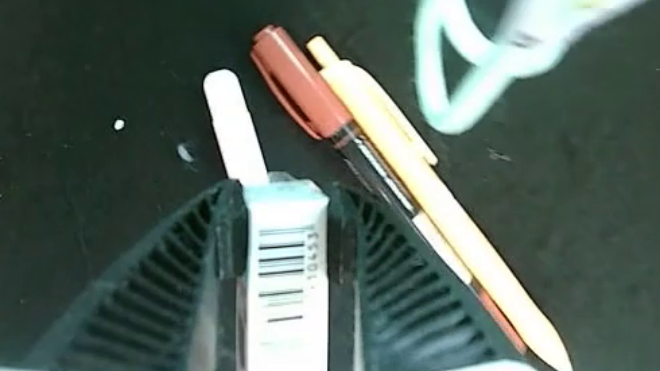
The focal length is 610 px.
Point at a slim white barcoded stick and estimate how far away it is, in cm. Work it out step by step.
Position in the image: (237, 130)
Endpoints: (214, 134), (253, 123)
Span in pixels = √((253 − 214)² + (134 − 123)²) = 41 px
Physical span ≈ 1.4 cm
Distance from the camera = focal length × physical span ÷ span in pixels = 610 × 1.4 ÷ 41 = 20.8 cm
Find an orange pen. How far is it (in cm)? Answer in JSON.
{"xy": [447, 209], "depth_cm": 21.5}
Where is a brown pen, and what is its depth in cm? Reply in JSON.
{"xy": [299, 81], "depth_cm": 21.2}
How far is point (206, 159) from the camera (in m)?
0.230
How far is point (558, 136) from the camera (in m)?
0.251
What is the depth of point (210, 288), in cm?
10.6
